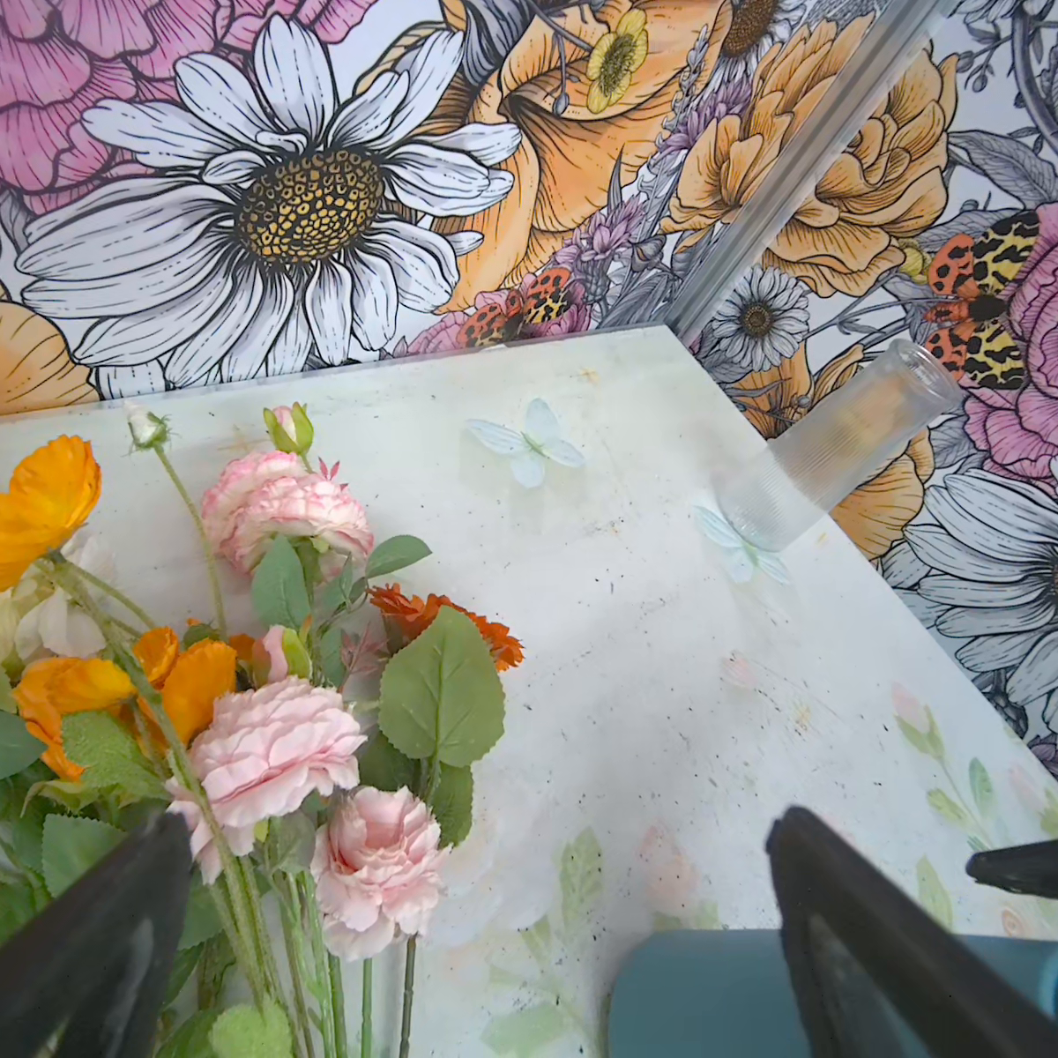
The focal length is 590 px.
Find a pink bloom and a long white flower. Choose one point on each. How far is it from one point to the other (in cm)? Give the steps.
Pink bloom: pixel (377, 861), depth: about 25.7 cm
Long white flower: pixel (249, 262), depth: about 40.9 cm
Offset in the image plane: about 32.3 cm
Depth offset = 40.9 - 25.7 = 15.2 cm
Distance = sqrt(offset in the image plane^2 + depth offset^2) = sqrt(32.3^2 + 15.2^2) = 35.7 cm
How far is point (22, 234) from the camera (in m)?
0.323
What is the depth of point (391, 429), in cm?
49.6
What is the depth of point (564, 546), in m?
0.499
